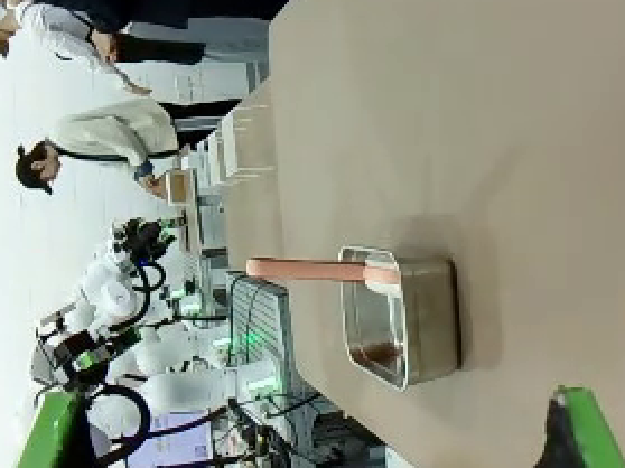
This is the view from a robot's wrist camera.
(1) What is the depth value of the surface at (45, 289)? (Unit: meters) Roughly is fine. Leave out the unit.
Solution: 3.99
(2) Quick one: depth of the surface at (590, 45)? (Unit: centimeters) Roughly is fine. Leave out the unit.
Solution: 48
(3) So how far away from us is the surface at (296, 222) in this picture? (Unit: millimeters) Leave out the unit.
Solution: 1272
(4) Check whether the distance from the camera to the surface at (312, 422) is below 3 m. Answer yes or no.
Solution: yes
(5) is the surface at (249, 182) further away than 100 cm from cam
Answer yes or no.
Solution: yes
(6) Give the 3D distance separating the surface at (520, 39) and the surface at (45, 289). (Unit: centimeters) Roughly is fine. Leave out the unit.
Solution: 377
